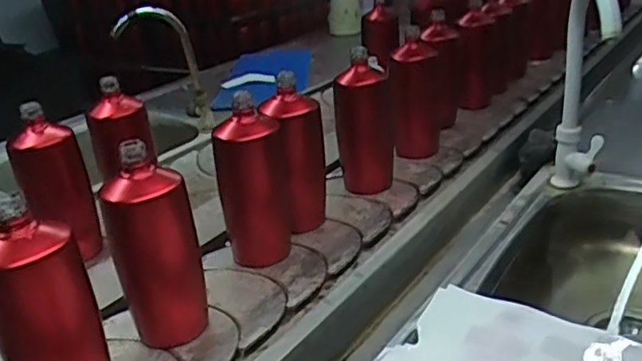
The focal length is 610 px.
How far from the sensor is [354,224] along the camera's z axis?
844 millimetres

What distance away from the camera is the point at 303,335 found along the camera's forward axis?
608mm

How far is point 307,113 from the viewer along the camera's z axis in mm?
785

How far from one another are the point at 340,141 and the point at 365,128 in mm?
46

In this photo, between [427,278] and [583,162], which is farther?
[583,162]

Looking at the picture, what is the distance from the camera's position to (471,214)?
908 mm

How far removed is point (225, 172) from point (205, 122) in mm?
707

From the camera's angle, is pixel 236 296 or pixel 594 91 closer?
pixel 236 296

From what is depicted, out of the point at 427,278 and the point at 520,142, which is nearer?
the point at 427,278

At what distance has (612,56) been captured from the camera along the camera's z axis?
54.88 inches

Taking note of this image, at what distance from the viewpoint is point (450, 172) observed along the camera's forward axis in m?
0.98

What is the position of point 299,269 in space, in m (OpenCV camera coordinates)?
(-0.026, 0.107, 0.736)

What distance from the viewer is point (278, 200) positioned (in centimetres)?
78.6

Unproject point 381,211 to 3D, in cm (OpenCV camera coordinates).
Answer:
(8.6, 4.3, 86.4)

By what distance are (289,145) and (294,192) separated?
0.209ft

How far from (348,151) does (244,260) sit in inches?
10.63

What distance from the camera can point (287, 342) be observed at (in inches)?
23.57

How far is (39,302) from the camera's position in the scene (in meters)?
0.50

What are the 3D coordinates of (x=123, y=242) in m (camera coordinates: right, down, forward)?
(-0.193, 0.060, 0.599)

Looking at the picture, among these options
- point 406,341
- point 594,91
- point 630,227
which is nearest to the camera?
point 406,341

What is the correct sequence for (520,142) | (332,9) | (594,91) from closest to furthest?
(520,142), (594,91), (332,9)

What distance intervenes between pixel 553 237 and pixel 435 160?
238 mm
